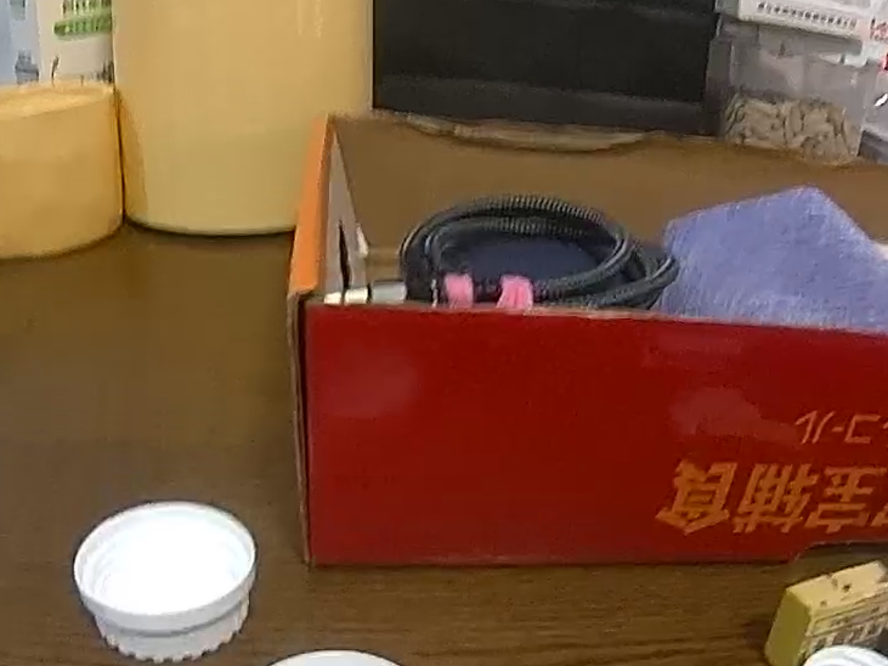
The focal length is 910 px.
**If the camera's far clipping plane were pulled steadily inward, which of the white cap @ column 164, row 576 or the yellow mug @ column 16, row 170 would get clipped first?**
the yellow mug

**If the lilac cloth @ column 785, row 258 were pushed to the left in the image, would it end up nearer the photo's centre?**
yes

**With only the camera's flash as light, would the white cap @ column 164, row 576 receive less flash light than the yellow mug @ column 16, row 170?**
no

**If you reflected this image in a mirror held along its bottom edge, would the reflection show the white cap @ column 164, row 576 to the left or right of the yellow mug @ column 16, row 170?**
right

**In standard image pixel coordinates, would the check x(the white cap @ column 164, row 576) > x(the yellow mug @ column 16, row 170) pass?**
yes

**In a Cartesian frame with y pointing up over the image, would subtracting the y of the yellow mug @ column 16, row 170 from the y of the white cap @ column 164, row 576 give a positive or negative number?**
negative

